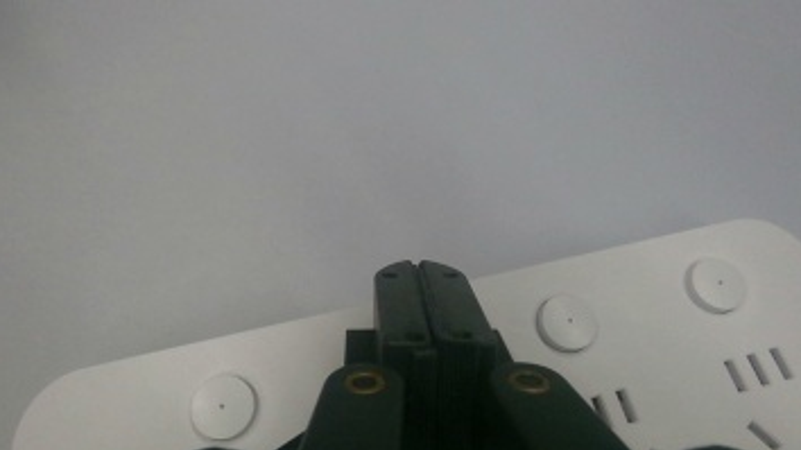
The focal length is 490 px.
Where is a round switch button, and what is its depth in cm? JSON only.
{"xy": [566, 322], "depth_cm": 12.0}
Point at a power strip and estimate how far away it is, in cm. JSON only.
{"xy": [684, 322], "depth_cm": 12.3}
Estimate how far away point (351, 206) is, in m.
0.168
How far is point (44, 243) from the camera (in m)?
0.159
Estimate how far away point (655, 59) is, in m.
0.198
